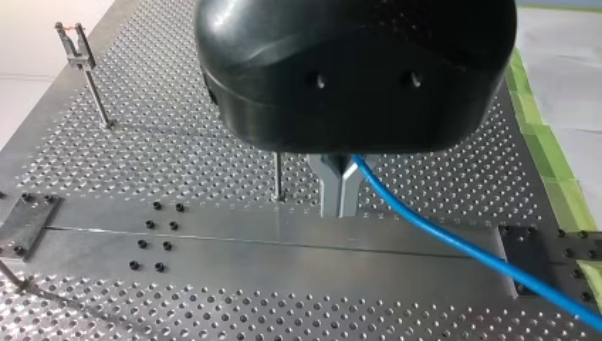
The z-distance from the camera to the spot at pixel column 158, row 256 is 52 cm.
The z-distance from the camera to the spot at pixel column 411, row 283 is 51 cm.
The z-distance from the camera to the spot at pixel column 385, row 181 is 61 cm.
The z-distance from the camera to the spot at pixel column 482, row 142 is 67 cm.
